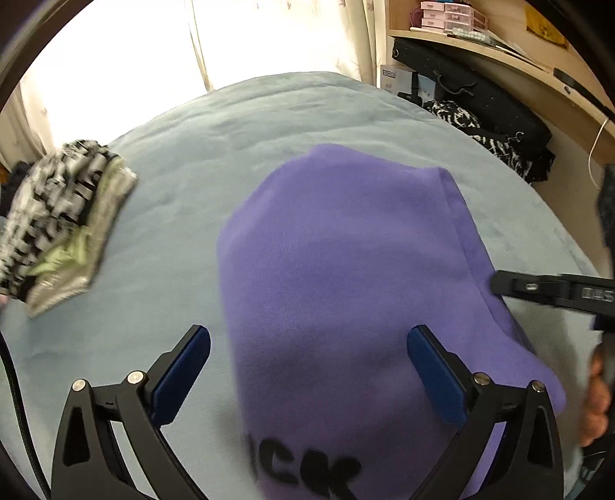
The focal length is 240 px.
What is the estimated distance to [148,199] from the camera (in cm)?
35.1

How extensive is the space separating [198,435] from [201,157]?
1.489 ft

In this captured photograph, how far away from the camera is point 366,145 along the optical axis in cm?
37.5

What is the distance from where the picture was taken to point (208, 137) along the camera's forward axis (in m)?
0.46

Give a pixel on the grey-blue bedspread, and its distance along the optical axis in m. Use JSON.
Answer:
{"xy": [184, 169], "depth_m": 0.389}

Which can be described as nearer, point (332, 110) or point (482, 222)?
point (482, 222)

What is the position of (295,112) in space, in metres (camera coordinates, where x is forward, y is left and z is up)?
(0.488, 0.026, 0.356)

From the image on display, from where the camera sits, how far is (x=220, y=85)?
0.85 metres

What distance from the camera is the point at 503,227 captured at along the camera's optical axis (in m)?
0.24

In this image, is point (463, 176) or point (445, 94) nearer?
point (463, 176)

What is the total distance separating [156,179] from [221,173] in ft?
0.53

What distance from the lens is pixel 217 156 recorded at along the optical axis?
0.40 m

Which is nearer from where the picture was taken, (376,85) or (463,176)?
(463,176)

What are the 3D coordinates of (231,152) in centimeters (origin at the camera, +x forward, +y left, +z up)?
(40.0, 14.0, 20.5)

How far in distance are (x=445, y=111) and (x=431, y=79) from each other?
16.4 centimetres

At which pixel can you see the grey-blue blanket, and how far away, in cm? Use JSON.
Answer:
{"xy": [268, 127], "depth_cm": 44.8}

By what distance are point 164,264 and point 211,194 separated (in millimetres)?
130

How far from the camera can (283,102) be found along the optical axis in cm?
54.4

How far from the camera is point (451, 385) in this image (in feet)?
0.21
